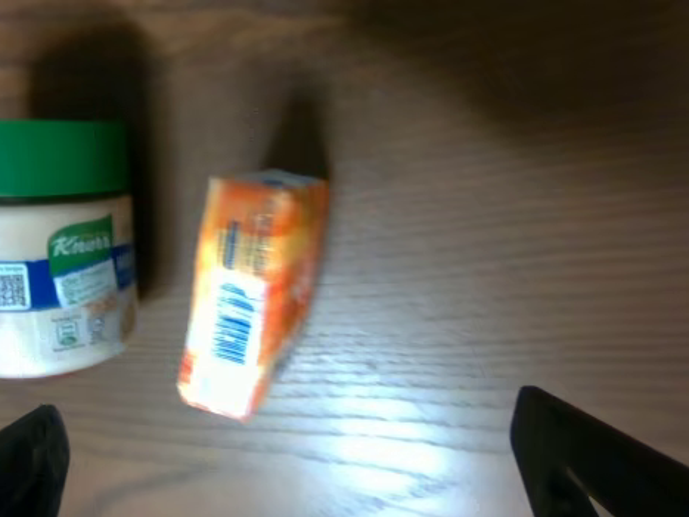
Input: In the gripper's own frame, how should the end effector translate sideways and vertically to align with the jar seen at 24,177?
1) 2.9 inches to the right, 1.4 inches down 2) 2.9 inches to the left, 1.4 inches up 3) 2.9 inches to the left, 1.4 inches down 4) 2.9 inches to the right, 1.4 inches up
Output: 2
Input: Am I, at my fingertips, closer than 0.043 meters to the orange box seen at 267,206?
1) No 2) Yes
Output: 1
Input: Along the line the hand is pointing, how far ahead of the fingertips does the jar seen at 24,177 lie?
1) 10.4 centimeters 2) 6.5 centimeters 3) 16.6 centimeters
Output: 2
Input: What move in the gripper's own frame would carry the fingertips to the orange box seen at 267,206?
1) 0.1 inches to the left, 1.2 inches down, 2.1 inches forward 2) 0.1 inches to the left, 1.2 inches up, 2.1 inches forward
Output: 2
